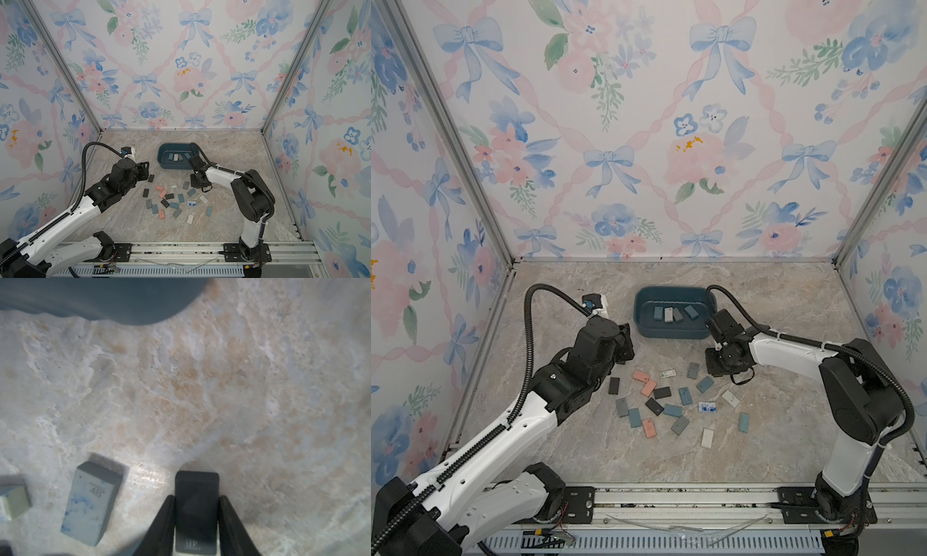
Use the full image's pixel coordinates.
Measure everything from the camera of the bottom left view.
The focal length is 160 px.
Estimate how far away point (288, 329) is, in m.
0.081
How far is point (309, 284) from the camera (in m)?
0.077
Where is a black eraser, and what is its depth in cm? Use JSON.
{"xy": [196, 484], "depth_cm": 8.8}
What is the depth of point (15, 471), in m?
0.107
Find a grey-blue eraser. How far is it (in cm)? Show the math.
Pixel: (92, 500)
Edges: (76, 539), (101, 465)
Apparent size = √((101 − 76)² + (539 − 465)²) = 78 px
Actual size ≈ 4.6 cm
Distance from the camera = focal length × actual size ÷ apparent size = 160 × 4.6 ÷ 78 = 9.4 cm
